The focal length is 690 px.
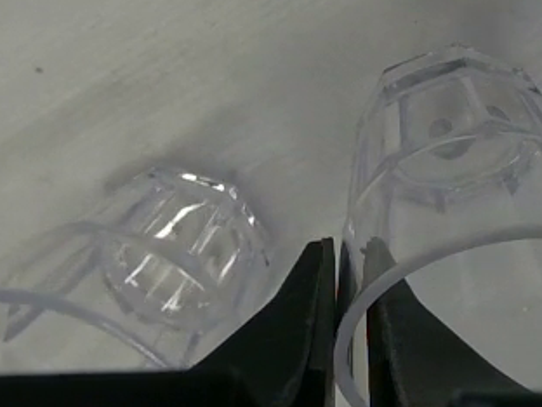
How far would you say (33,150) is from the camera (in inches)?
9.28

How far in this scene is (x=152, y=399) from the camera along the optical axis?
0.035 metres

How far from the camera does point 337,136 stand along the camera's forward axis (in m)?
0.209

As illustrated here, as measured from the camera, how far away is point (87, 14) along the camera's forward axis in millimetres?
210

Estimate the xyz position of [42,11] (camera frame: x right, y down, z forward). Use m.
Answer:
(-0.069, -0.059, 0.213)

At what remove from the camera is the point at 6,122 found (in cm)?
23.3

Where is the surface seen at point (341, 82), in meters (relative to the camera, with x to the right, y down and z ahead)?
(0.021, -0.036, 0.201)

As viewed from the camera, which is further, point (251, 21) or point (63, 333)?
point (63, 333)

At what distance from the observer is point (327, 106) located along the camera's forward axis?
0.205 meters

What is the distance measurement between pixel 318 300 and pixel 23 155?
16.5cm

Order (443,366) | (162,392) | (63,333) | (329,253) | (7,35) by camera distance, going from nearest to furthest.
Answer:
(162,392)
(443,366)
(329,253)
(7,35)
(63,333)

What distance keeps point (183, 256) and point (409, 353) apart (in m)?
0.162

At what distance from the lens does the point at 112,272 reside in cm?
24.5

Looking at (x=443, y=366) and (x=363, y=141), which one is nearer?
(x=443, y=366)

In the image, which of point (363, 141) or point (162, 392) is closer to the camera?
point (162, 392)

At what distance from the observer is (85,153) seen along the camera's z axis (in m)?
0.232

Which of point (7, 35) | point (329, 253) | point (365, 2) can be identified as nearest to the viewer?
point (329, 253)

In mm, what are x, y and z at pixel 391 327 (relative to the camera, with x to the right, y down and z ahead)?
(16, 16, 89)

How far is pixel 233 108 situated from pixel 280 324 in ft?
0.423

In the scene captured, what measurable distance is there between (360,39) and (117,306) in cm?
12.7

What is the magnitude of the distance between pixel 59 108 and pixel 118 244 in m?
0.049

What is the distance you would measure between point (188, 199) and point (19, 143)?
2.34 inches

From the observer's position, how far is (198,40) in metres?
0.205
